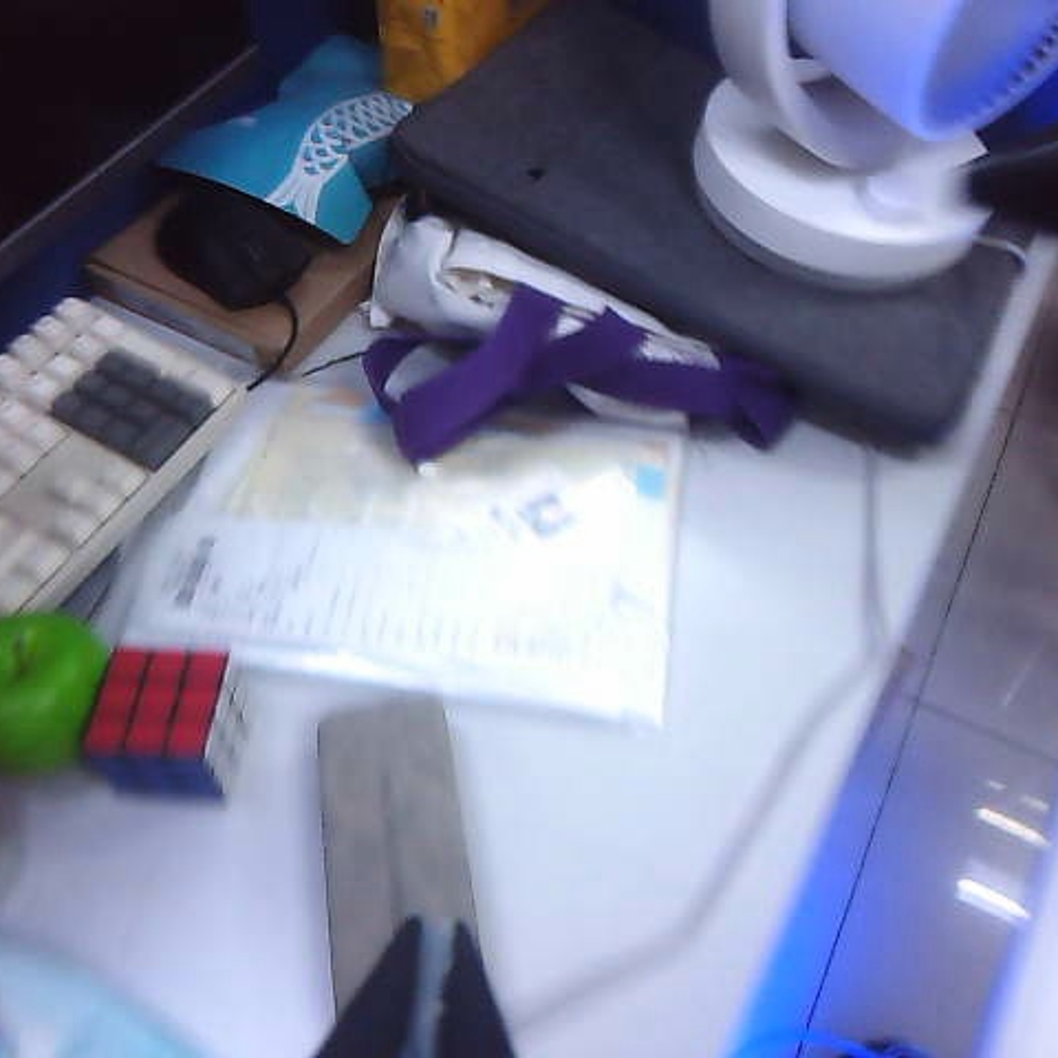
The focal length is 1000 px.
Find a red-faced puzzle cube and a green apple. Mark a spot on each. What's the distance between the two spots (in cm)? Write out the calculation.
Red-faced puzzle cube: at (168, 728), depth ≈ 46.7 cm
Green apple: at (20, 677), depth ≈ 47.2 cm
Difference in the image plane ≈ 7.4 cm
Depth difference = 47.2 − 46.7 = 0.5 cm
Total distance = √(difference in the image plane² + depth difference²) = √(7.4² + 0.5²) = 7.4 cm
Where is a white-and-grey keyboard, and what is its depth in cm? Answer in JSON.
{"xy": [25, 474], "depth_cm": 56.8}
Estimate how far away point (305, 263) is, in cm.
67.9
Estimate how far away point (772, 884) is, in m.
0.48
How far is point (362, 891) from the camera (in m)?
0.45
